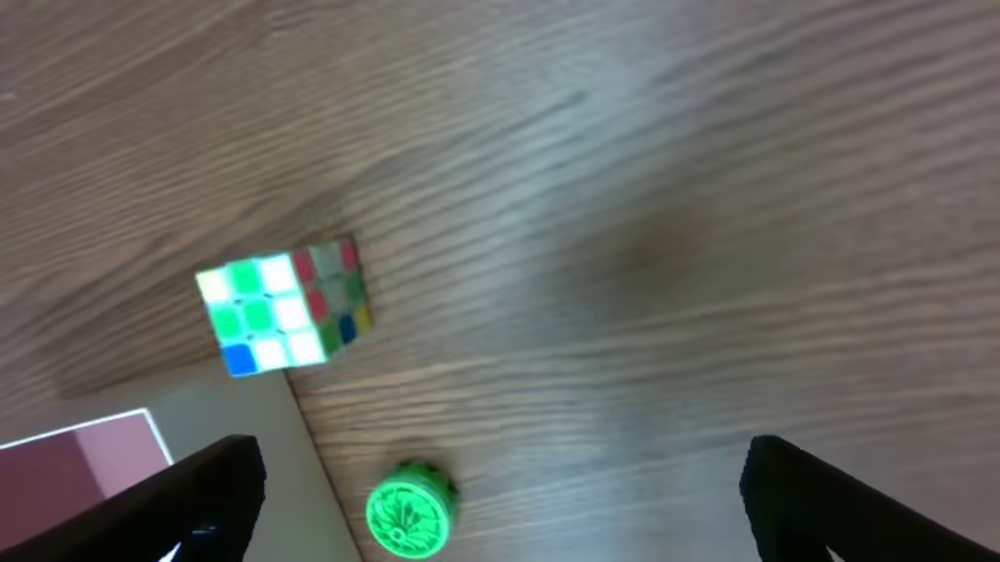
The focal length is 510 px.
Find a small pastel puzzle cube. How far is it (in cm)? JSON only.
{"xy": [286, 302], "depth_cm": 24.1}
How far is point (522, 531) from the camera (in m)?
0.31
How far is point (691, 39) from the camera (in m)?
0.23
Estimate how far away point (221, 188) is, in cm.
30.0
